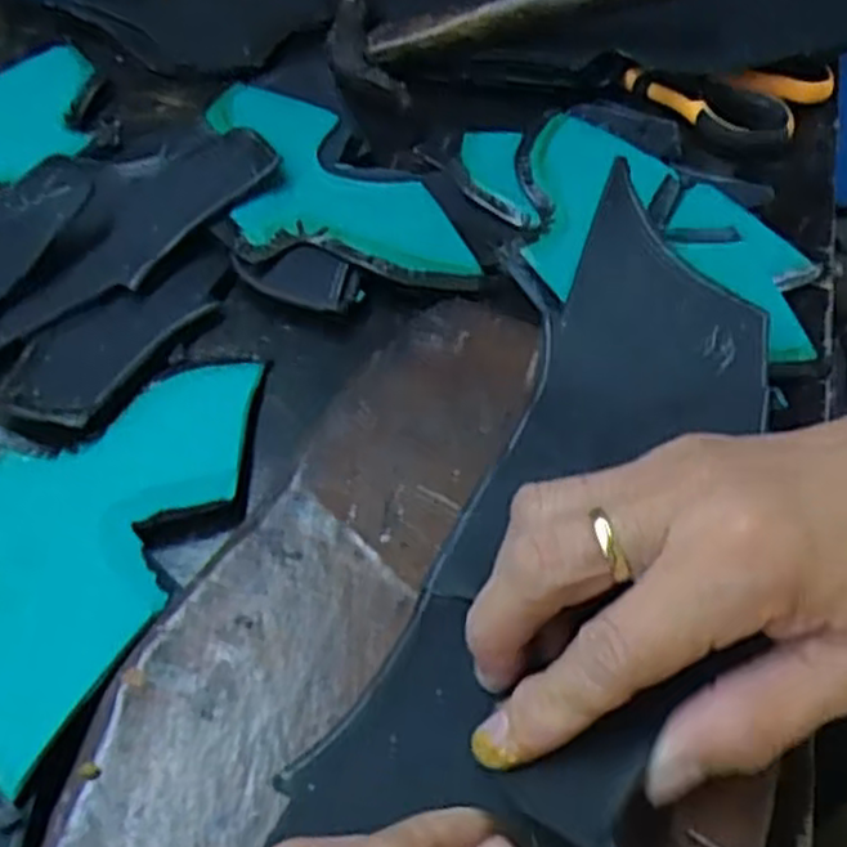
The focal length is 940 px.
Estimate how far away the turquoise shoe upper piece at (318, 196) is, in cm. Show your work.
Edges: (207, 112), (480, 277)
Actual span ≈ 14.0 cm
Span in the image = √((480 - 207)² + (277 - 112)²) = 319 px
Distance = focal length · actual span / span in the image = 940 · 14.0 / 319 = 41.3 cm
